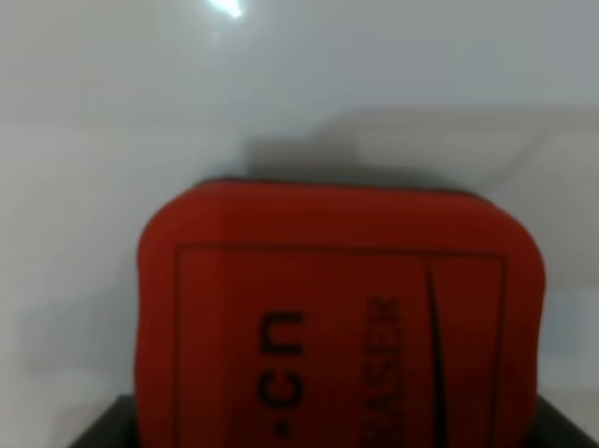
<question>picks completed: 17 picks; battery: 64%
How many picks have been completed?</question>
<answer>17 picks</answer>
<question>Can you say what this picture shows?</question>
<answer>A close-up of a red eraser with rounded corners and dark lettering, in front of a pale, shiny surface.</answer>
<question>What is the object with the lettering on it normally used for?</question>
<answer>Rubbing out marks</answer>
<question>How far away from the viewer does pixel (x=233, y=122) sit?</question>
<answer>Approx. 132mm.</answer>
